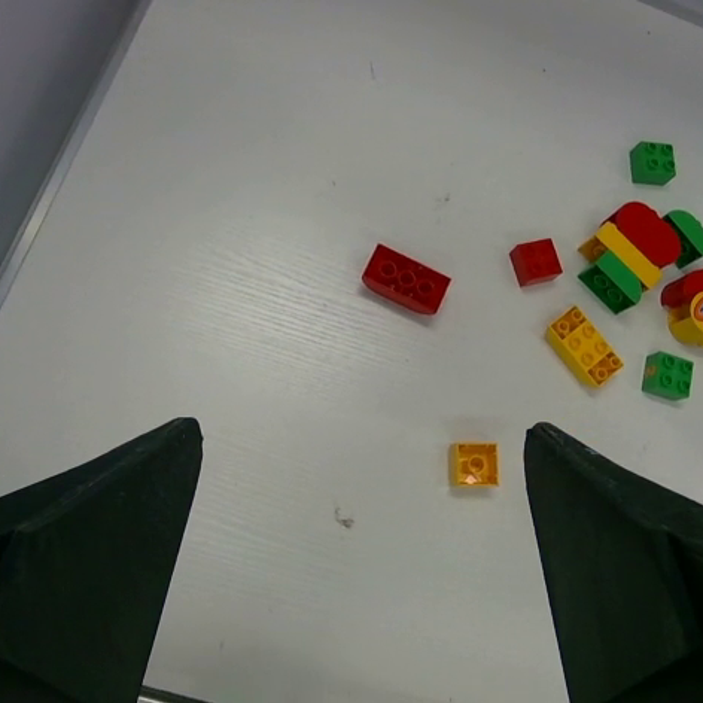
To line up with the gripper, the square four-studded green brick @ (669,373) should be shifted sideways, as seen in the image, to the left.
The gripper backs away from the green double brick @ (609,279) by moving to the left.
